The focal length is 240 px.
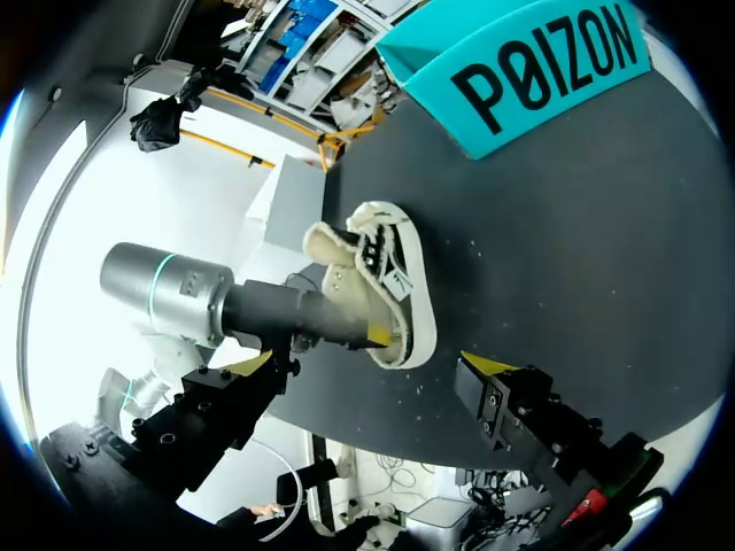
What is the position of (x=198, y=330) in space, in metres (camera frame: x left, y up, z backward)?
(0.173, -0.058, -0.197)

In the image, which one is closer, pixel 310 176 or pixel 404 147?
pixel 404 147

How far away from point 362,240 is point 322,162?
7.566ft

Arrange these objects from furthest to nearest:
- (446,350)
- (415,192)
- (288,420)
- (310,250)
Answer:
(288,420) > (415,192) > (310,250) > (446,350)

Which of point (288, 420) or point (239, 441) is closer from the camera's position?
point (239, 441)

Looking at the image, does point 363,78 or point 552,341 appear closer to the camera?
point 552,341

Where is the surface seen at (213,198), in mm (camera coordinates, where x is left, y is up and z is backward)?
(1154, 555, -1471)

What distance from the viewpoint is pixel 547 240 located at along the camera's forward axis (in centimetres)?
20.0

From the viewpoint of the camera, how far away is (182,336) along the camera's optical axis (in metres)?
0.202

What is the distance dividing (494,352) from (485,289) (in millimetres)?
70

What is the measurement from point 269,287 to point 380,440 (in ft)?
0.874

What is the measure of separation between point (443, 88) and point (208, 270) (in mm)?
314

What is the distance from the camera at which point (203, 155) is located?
1.450 meters

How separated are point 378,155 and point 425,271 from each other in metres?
0.306

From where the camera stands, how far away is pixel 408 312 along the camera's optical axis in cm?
27.3

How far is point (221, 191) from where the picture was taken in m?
1.525

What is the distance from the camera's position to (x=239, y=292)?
0.230m

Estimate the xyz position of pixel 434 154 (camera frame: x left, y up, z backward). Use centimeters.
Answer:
(-10.7, 19.3, -35.3)

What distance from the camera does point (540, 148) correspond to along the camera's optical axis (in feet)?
0.700

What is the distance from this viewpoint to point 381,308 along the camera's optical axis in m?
0.301

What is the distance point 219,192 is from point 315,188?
1376 mm

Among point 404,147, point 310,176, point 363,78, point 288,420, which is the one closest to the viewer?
point 404,147

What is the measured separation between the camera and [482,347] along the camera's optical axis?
9.13 inches
